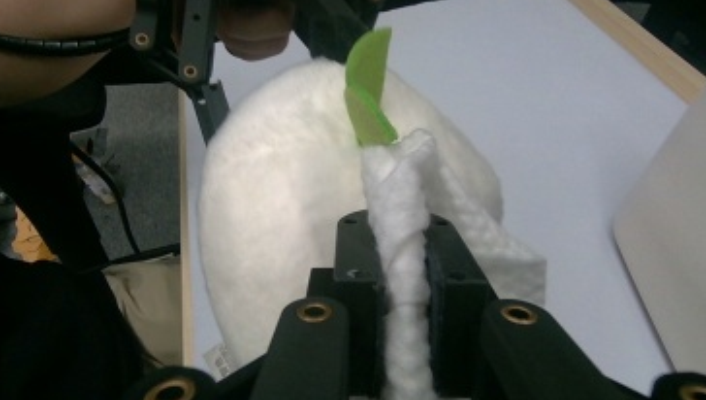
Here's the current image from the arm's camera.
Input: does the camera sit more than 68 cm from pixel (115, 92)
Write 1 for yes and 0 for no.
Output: 1
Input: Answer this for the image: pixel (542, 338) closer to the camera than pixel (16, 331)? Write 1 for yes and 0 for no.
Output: 1
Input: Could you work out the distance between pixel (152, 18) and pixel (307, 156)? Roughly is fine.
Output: 10 cm.
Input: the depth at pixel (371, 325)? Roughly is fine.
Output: 8 cm.
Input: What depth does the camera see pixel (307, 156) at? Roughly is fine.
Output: 13 cm.
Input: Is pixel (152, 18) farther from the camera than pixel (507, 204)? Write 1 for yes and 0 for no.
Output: 0
